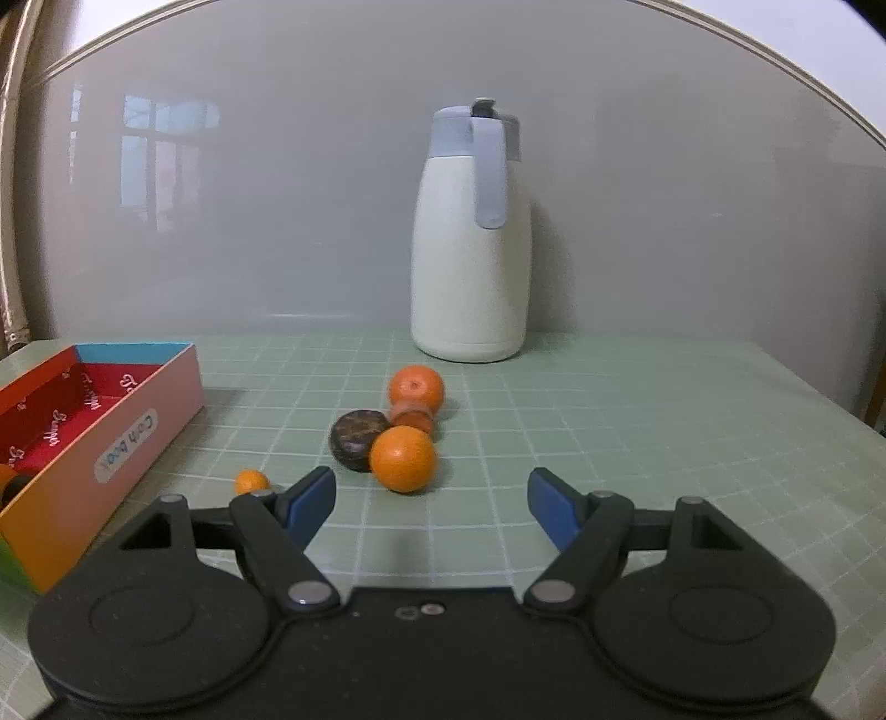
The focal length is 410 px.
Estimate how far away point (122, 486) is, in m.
0.193
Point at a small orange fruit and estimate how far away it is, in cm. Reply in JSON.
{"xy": [401, 456], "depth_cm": 21.6}
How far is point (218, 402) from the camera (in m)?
0.322
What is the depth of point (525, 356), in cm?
43.5
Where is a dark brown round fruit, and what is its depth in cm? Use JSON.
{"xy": [355, 431], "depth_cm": 24.8}
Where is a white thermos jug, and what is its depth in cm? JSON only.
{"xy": [465, 323], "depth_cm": 39.4}
